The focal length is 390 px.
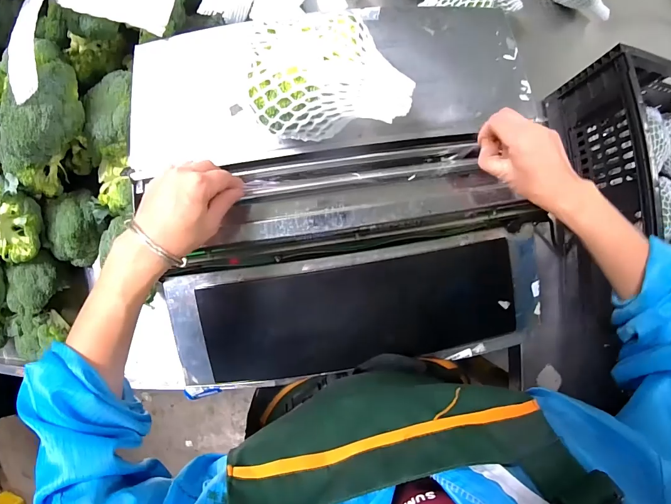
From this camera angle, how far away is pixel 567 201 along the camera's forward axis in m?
0.306

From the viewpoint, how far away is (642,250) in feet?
0.901

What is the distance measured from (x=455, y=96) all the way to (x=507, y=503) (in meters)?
0.402

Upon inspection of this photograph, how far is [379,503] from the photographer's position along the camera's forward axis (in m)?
0.187

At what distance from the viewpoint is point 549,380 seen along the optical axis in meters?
0.573

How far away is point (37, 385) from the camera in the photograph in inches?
8.46

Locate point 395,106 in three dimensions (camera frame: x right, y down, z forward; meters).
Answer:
(0.050, -0.120, 0.303)

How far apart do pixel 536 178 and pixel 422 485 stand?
0.270 m

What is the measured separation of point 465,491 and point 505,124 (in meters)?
0.312

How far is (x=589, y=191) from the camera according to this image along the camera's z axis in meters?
0.301

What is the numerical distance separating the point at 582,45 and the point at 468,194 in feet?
1.945

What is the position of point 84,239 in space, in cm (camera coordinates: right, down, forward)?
(-37.9, -0.8, 49.4)

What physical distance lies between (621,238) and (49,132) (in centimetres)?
61.7

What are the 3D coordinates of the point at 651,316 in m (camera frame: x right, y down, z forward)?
(0.267, 0.065, 0.245)

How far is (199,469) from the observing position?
0.265 meters

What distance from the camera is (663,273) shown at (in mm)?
246

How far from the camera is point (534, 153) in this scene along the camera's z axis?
1.008 ft

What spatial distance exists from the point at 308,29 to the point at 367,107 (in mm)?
103
